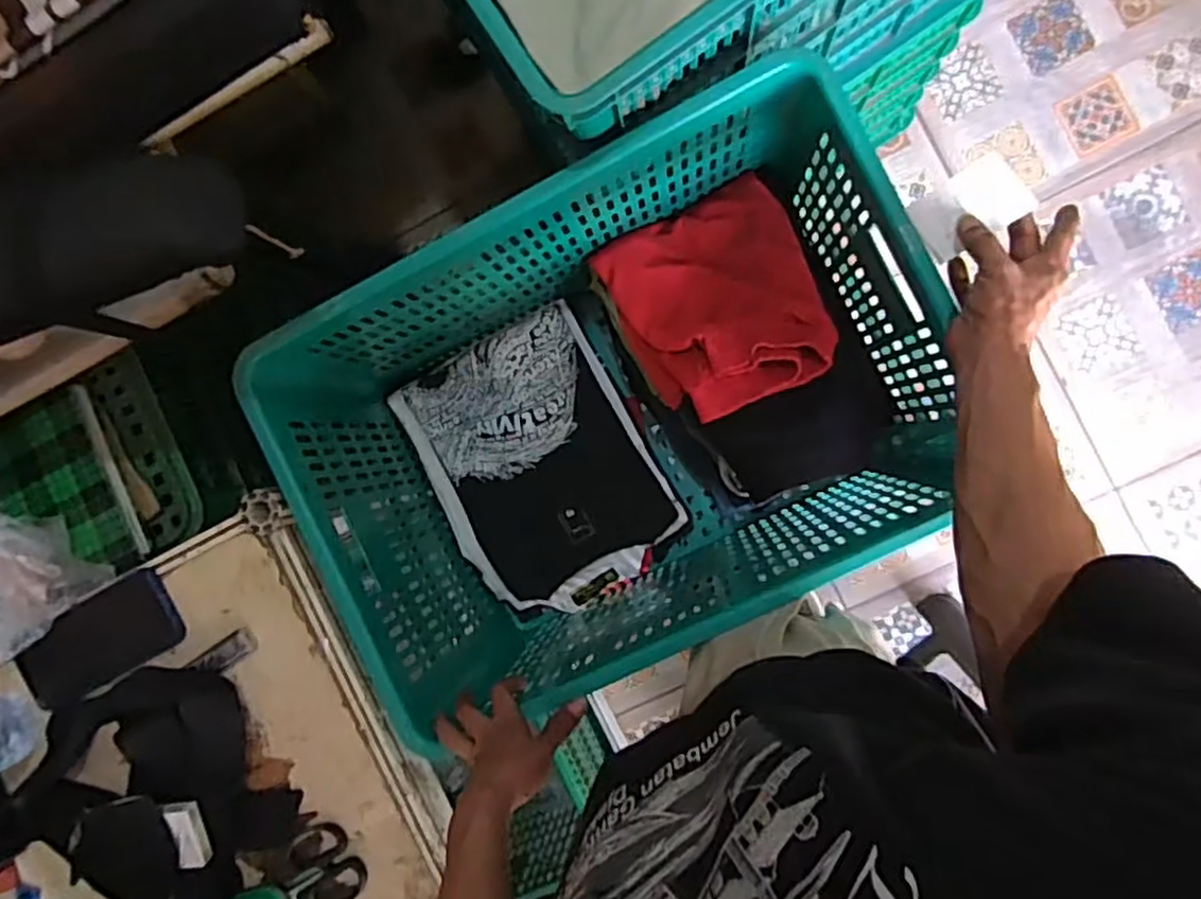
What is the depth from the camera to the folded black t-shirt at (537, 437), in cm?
94.8
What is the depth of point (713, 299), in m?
0.78
